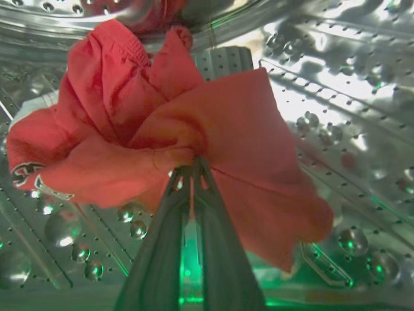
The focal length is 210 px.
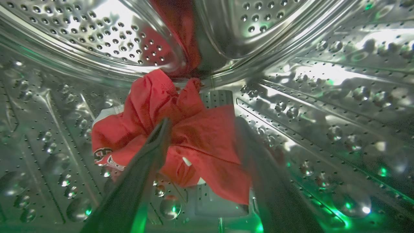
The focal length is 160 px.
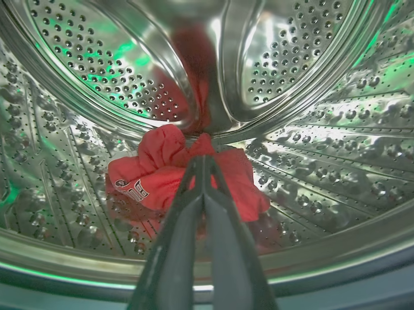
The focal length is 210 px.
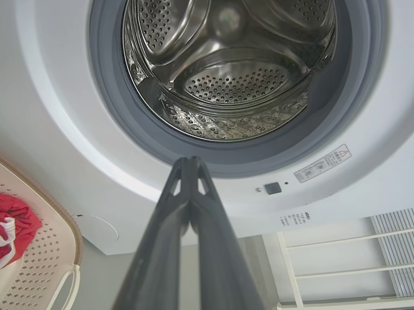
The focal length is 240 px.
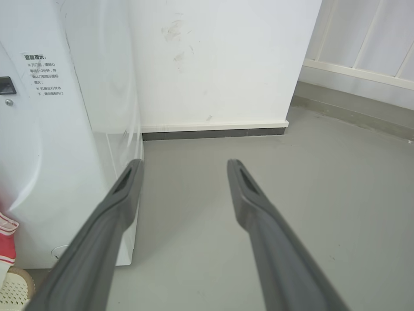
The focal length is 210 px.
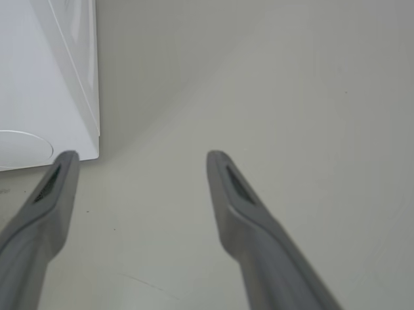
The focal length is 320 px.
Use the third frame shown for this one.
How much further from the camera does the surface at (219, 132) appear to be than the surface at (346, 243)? 28.7 cm
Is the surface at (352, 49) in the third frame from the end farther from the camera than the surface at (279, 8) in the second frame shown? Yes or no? yes
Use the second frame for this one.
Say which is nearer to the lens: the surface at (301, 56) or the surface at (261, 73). the surface at (301, 56)
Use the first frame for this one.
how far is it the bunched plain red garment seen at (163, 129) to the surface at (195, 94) 3.0 cm
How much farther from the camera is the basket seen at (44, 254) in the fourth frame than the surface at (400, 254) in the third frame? 31.6 cm
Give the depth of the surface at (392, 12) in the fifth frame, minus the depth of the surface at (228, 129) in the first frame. 94.7 cm
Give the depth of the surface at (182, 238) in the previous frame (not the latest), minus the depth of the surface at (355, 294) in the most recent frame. 16.9 cm
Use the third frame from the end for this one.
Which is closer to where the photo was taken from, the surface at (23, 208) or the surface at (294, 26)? the surface at (23, 208)
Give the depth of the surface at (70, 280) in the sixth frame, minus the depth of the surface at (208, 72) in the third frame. 7.8 cm
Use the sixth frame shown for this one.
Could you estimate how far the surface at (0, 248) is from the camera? 6.6 cm
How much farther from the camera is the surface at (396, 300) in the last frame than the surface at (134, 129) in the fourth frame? 9.2 cm
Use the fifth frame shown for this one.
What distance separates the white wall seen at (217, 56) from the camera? 81.3 cm
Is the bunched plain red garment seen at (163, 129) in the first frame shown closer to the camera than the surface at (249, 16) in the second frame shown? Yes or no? yes
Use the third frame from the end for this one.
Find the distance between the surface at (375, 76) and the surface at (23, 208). 53.3 cm
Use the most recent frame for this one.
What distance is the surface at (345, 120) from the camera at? 57.8 cm
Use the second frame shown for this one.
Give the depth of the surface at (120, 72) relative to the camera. 30.7 cm
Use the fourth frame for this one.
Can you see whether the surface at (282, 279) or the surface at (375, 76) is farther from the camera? the surface at (282, 279)
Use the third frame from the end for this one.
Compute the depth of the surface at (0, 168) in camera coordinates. 34.0 cm
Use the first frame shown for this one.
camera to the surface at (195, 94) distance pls 13.4 cm
